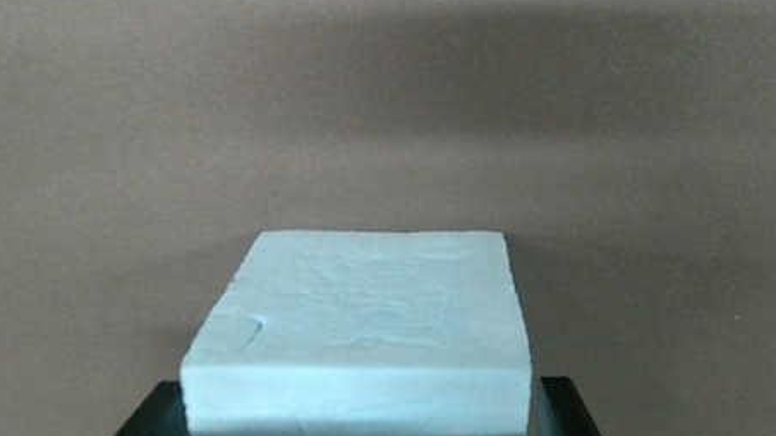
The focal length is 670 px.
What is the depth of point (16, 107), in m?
0.159
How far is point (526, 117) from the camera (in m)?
0.155
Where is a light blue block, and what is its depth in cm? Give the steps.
Position in the image: (357, 368)
Edge pixels: (186, 406), (527, 406)
Size in the image = 527 − 186 = 341 px
True size ≈ 5.8 cm
Depth = focal length × true size / size in the image = 670 × 5.8 / 341 = 11.4 cm
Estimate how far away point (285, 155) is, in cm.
16.0
